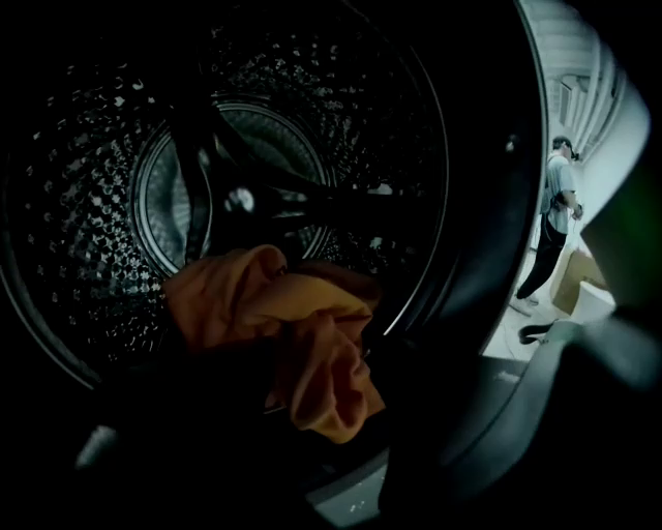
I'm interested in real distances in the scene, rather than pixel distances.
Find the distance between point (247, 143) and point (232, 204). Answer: 155 mm
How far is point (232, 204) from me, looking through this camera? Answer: 344 mm
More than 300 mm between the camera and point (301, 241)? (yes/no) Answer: yes
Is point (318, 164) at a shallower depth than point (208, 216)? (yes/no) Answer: no
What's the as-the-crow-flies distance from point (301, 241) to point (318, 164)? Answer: 231 mm
